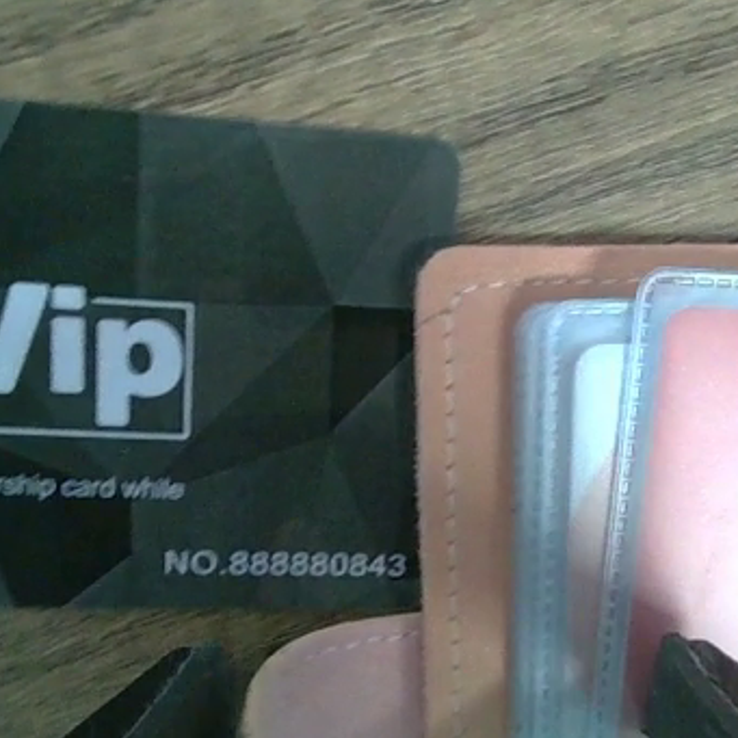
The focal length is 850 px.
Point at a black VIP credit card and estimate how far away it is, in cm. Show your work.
Position in the image: (70, 356)
Endpoints: (95, 604), (97, 108)
Apparent size = √((97 − 95)² + (604 − 108)²) = 496 px
Real size ≈ 5.3 cm
Depth = focal length × real size ÷ apparent size = 850 × 5.3 ÷ 496 = 9.1 cm
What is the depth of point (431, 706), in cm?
9.8
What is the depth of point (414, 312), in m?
0.094
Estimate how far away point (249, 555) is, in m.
0.096
